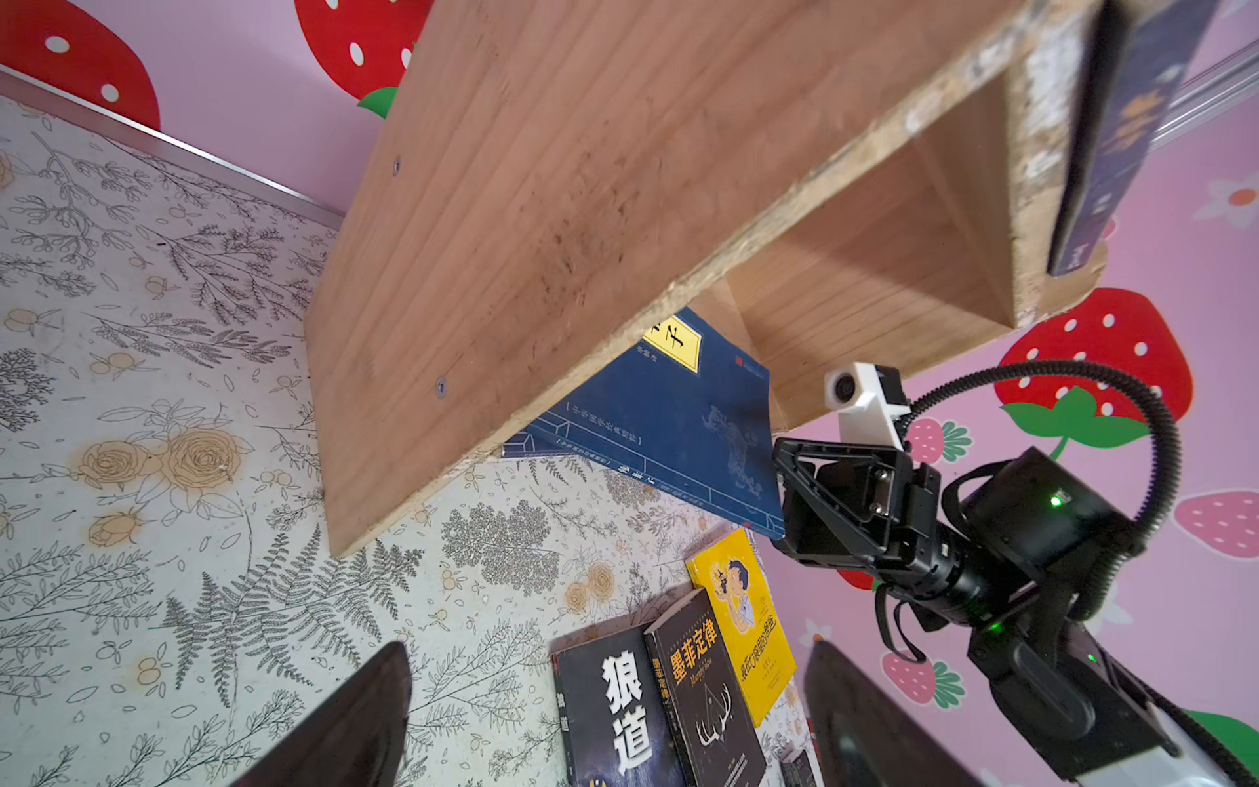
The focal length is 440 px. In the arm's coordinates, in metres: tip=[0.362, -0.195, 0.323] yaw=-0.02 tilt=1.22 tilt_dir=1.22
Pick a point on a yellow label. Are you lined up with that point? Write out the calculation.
Yellow label: pixel (671, 337)
Going straight down, the gripper lands at: (295, 721)
Gap right in the picture: about 0.101 m
Gap up in the picture: about 0.198 m
Picture right, in the arm's axes = (cos(yaw), sin(yaw)) = (cos(-0.02), sin(-0.02)) = (1.000, -0.020)
Picture up, in the arm's axes = (-sin(yaw), cos(yaw)) = (0.020, 1.000)
Move = gap right * picture right + gap up * picture up = 0.101 * (1.000, -0.020) + 0.198 * (0.020, 1.000) = (0.105, 0.196) m
Goal = tip + move = (0.362, -0.195) + (0.105, 0.196) = (0.467, 0.001) m
Length of the move = sqrt(0.105^2 + 0.196^2) = 0.222 m
Lined up (within 0.02 m)? 0.222 >= 0.02, so no
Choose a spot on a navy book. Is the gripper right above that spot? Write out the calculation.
Navy book: pixel (671, 414)
Going straight down, the gripper lands at: (295, 721)
Gap right in the picture: about 0.103 m
Gap up in the picture: about 0.142 m
Picture right, in the arm's axes = (cos(yaw), sin(yaw)) = (cos(-0.02), sin(-0.02)) = (1.000, -0.020)
Picture up, in the arm's axes = (-sin(yaw), cos(yaw)) = (0.020, 1.000)
Move = gap right * picture right + gap up * picture up = 0.103 * (1.000, -0.020) + 0.142 * (0.020, 1.000) = (0.106, 0.140) m
Goal = tip + move = (0.362, -0.195) + (0.106, 0.140) = (0.468, -0.055) m
Length of the move = sqrt(0.106^2 + 0.140^2) = 0.176 m
Lined up (within 0.02 m)? 0.176 >= 0.02, so no
